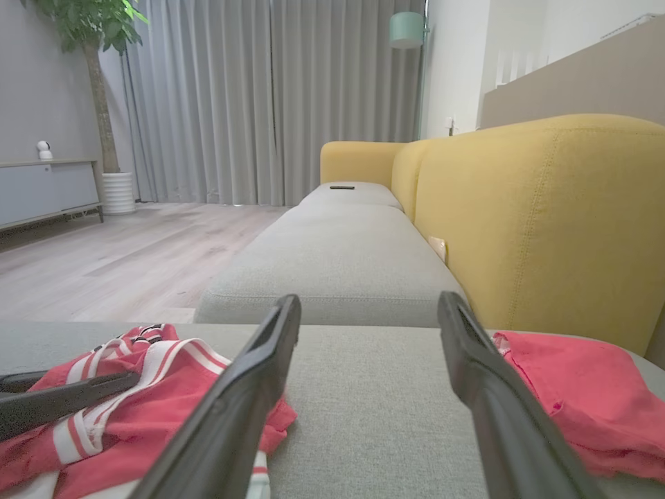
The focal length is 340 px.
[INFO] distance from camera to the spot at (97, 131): 11.1 ft
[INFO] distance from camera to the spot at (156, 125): 12.5 ft
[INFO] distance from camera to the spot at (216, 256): 6.7 ft
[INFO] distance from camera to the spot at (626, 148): 1.6 ft
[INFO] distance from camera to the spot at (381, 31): 11.3 ft
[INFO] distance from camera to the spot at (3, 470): 0.6 ft
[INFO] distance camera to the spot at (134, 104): 12.4 ft
